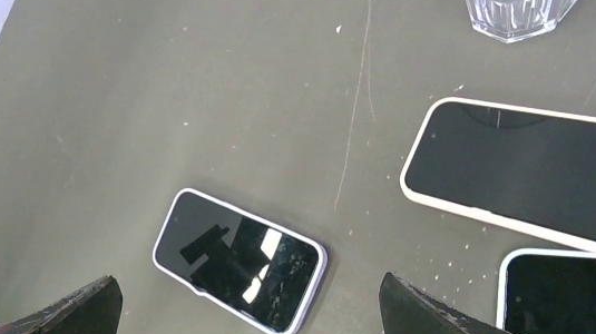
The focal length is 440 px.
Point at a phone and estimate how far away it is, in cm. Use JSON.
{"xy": [235, 257], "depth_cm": 34.4}
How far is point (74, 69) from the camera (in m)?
0.519
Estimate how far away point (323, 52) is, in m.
0.358
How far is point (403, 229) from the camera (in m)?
0.299
